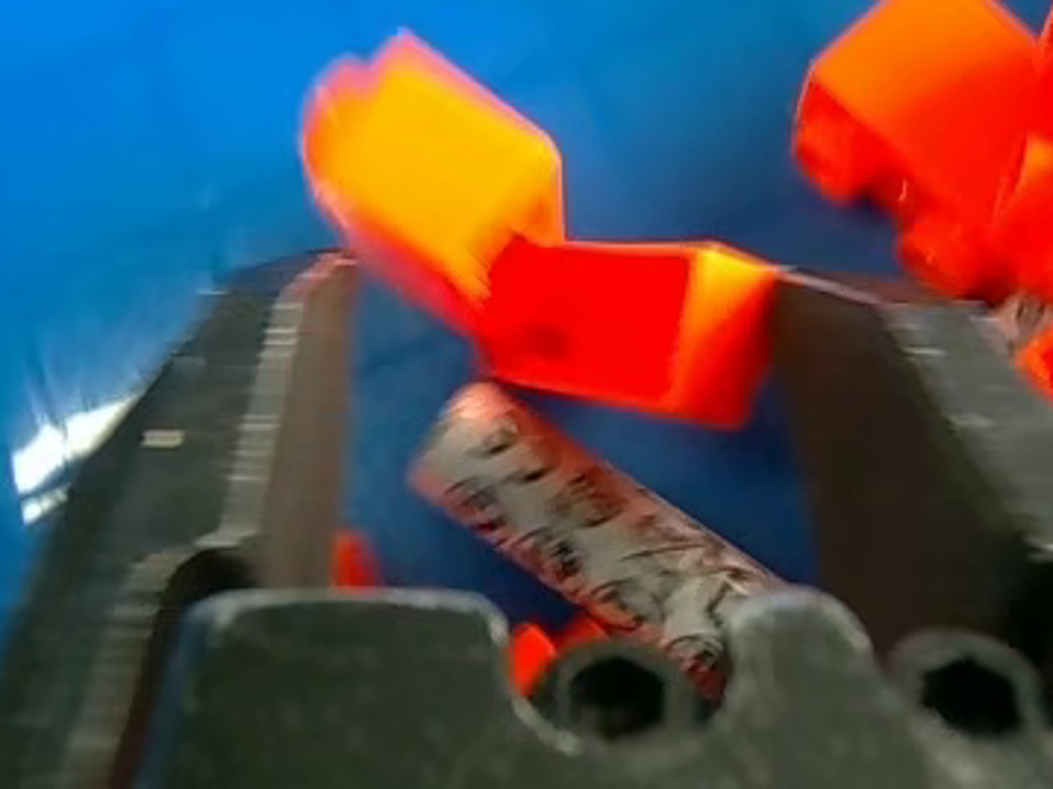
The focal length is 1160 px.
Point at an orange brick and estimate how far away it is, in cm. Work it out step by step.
Position in the image: (622, 325)
Endpoints: (490, 291), (772, 347)
Span in the image = √((772 - 490)² + (347 - 291)²) = 288 px
Real span ≈ 2.8 cm
Depth = focal length × real span / span in the image = 1160 × 2.8 / 288 = 11.3 cm
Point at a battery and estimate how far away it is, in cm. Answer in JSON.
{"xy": [577, 519], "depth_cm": 11.2}
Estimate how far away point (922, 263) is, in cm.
12.0
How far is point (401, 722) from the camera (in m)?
0.054
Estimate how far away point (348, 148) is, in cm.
10.7
